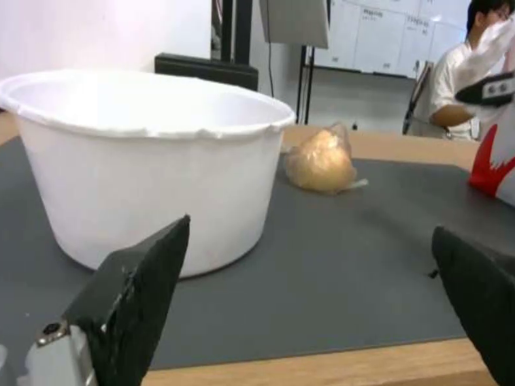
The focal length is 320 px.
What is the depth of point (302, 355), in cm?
23.3
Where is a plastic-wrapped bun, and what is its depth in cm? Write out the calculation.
Position in the image: (319, 165)
Endpoints: (285, 170), (350, 155)
Size in pixels = √((350 - 285)² + (170 - 155)²) = 67 px
True size ≈ 9.0 cm
Distance = focal length × true size / size in pixels = 320 × 9.0 / 67 = 43.0 cm
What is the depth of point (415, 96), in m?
2.193
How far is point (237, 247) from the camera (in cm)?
29.2
